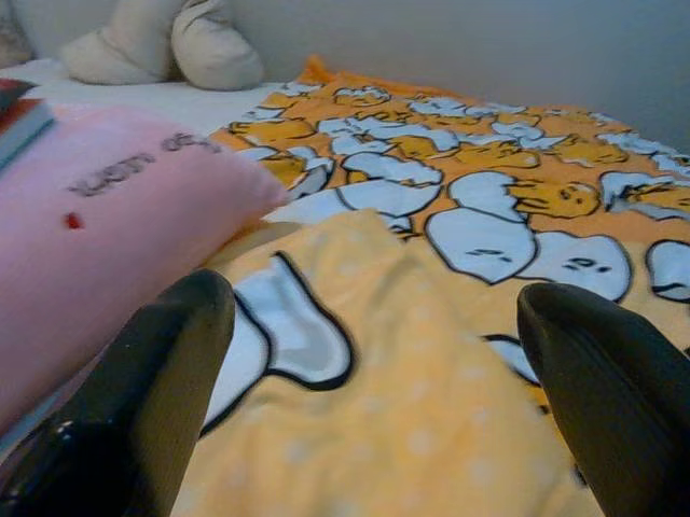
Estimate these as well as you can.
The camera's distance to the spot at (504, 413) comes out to 19.8 centimetres.
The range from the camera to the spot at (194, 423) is 7.9 centimetres.
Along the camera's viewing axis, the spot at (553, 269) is 38.5 centimetres out.
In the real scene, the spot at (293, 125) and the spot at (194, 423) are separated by 75.4 centimetres, point to point.
